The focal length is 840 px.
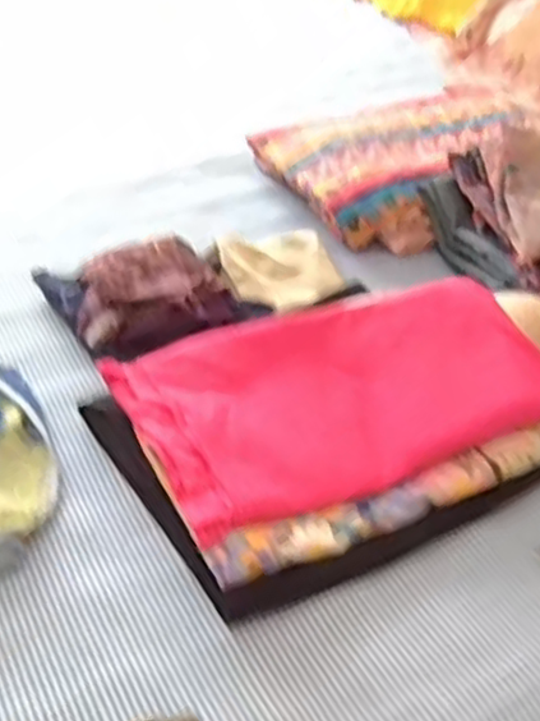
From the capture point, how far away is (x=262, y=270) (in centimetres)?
84.5

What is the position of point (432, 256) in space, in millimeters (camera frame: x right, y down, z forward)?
(172, -109, 891)

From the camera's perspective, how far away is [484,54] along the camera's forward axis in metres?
1.324

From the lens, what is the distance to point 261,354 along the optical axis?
26.56 inches

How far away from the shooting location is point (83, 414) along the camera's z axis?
2.268ft

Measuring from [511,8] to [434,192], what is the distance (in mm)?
575

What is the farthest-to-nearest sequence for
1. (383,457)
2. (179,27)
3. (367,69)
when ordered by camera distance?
(179,27)
(367,69)
(383,457)

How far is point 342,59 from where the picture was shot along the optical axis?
4.706 feet

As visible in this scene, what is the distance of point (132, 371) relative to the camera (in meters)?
0.674

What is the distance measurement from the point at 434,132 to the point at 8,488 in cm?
65.3

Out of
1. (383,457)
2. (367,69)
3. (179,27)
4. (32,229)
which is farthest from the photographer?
(179,27)

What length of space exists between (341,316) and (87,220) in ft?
1.414

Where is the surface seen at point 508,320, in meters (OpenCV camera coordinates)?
(0.199, -0.033, 0.693)

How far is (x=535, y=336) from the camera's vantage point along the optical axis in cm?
68.5

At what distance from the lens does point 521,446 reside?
0.633m

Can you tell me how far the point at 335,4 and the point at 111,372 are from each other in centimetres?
111.8

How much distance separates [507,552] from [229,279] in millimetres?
390

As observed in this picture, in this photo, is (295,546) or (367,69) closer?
(295,546)

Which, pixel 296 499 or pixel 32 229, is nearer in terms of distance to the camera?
pixel 296 499

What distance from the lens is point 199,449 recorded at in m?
0.603

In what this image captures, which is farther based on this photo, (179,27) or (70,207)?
(179,27)

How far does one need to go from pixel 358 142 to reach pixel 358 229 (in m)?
0.134

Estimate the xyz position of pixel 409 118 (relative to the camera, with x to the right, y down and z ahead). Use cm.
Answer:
(16.9, -29.0, 103.5)
